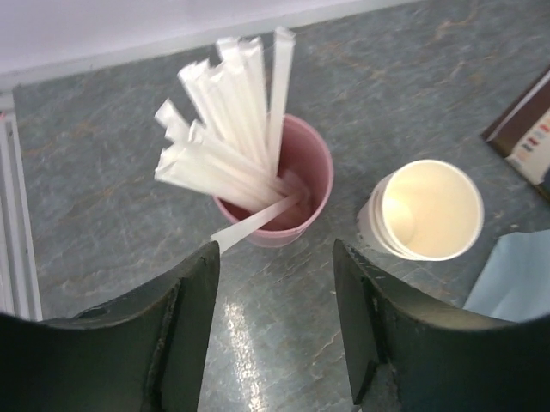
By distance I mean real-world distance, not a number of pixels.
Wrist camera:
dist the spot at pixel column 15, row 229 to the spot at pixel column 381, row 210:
45 centimeters
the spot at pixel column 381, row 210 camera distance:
29 centimeters
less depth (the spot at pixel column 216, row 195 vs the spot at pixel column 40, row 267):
The spot at pixel column 216, row 195
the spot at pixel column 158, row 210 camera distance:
43 centimeters
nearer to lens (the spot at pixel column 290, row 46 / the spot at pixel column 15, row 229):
The spot at pixel column 290, row 46
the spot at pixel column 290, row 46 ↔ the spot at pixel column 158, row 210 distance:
28 centimeters
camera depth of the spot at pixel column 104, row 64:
47 centimeters
